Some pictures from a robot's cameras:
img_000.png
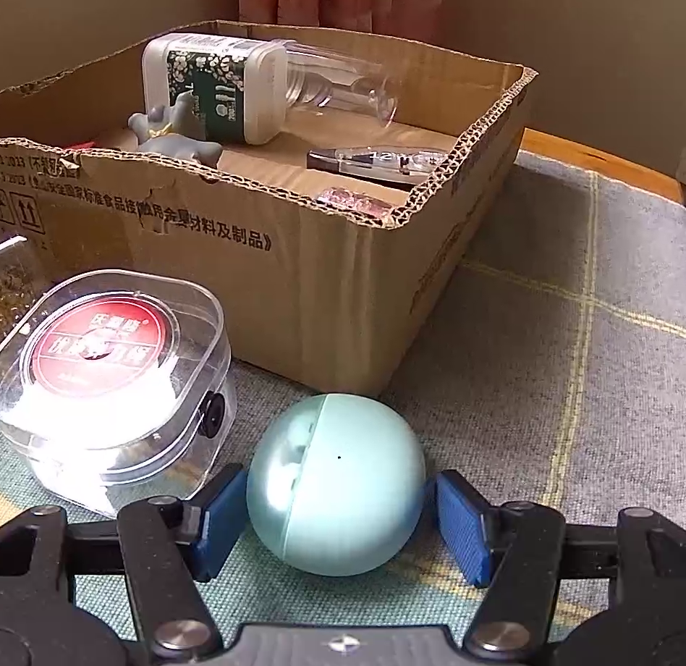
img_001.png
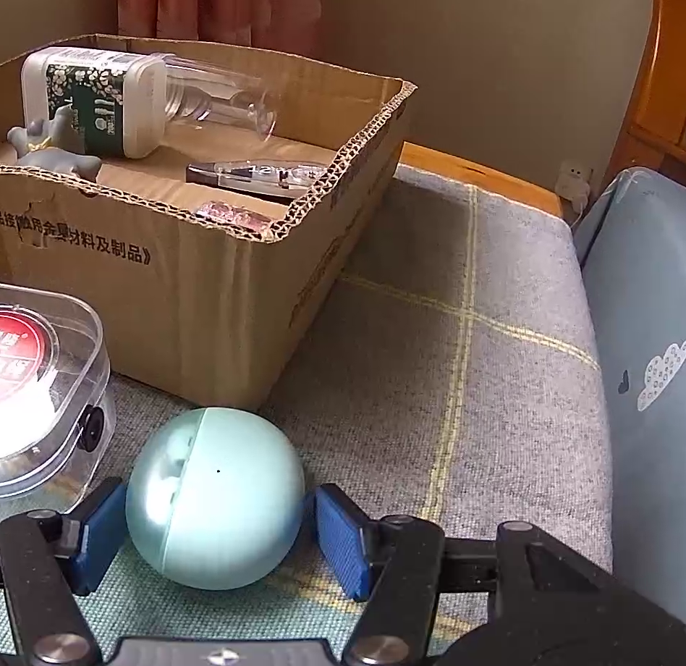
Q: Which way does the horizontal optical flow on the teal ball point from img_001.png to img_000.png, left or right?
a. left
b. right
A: b. right
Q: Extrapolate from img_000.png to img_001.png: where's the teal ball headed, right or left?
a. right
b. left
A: b. left
